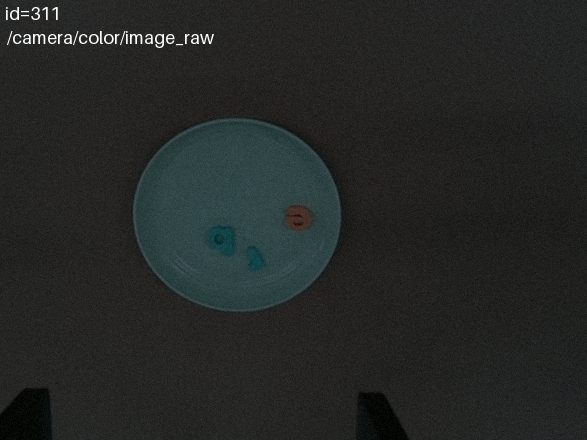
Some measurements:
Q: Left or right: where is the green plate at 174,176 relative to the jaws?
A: left
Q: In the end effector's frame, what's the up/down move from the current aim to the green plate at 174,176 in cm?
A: up 5.5 cm
